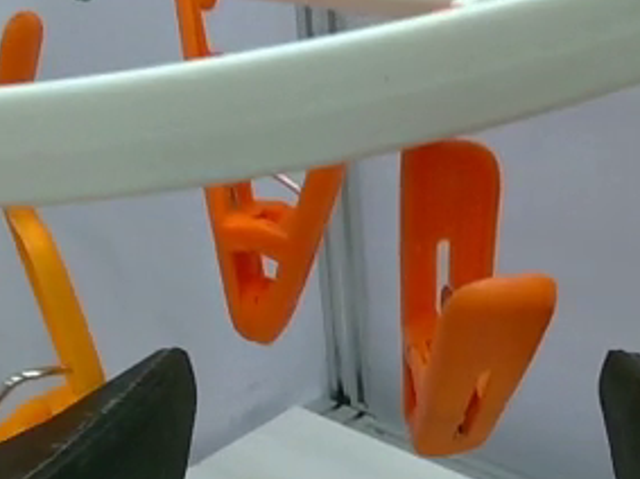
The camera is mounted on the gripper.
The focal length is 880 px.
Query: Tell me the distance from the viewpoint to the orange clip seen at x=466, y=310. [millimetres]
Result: That's 128 mm.
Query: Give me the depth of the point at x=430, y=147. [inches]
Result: Around 4.9 in.
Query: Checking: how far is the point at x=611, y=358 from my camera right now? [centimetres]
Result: It's roughly 14.0 cm from the lens.
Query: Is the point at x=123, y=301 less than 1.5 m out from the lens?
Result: Yes.
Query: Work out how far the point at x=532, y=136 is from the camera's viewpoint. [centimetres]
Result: About 67.3 cm.
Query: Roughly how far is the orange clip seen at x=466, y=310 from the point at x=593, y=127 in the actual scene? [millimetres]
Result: Straight line: 542 mm.
